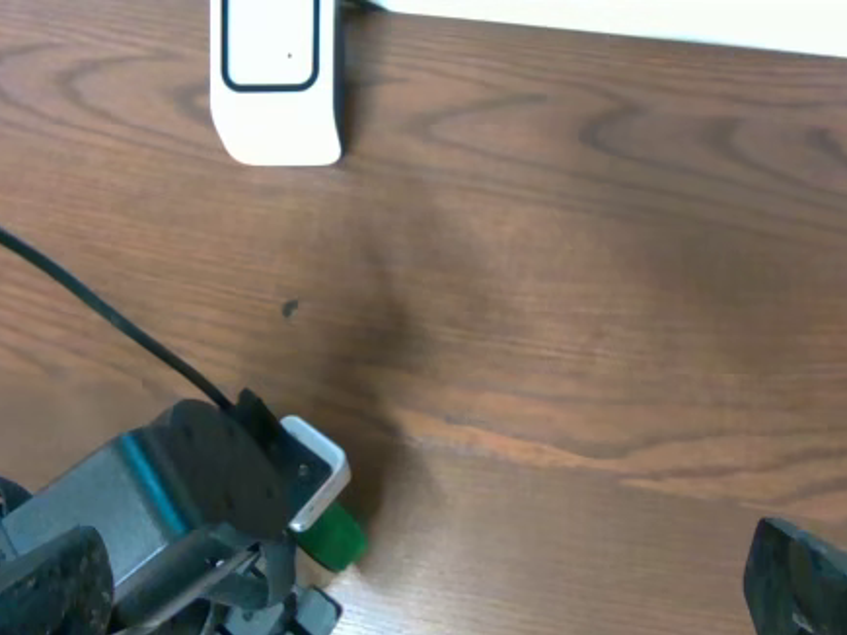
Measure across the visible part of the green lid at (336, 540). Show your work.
Physical span ≈ 3.3 cm
Endpoints: (315, 562), (355, 522)
Span in the image = sqrt((355 - 315)^2 + (562 - 522)^2) = 57 px
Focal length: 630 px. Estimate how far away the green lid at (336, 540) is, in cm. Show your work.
Distance = focal length * physical span / span in the image = 630 * 3.3 / 57 = 36.5 cm
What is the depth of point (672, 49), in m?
0.49
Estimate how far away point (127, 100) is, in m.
0.53
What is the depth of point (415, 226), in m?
0.48
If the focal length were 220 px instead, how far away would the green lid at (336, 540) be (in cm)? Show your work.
Distance = focal length * physical span / span in the image = 220 * 3.3 / 57 = 12.7 cm
